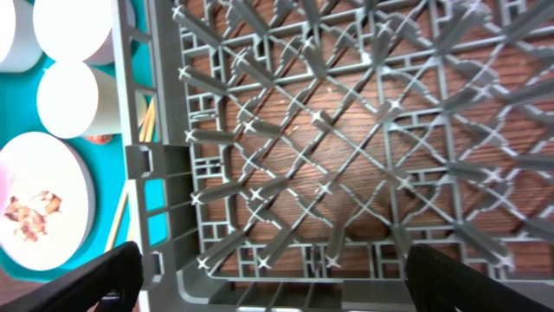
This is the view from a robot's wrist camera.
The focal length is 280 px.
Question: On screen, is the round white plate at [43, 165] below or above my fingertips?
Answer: Above

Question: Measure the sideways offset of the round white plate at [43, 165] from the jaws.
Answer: Left 32.4 centimetres

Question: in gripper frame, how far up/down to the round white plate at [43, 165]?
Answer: Down 10.3 centimetres

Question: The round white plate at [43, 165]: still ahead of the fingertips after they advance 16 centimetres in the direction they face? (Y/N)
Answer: Y

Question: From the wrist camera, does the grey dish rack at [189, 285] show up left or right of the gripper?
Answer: Left

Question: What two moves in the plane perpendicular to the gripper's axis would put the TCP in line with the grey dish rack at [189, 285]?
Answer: Left 8.9 centimetres, down 17.2 centimetres

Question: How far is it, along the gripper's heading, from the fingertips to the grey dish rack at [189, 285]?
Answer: Approximately 13.5 centimetres

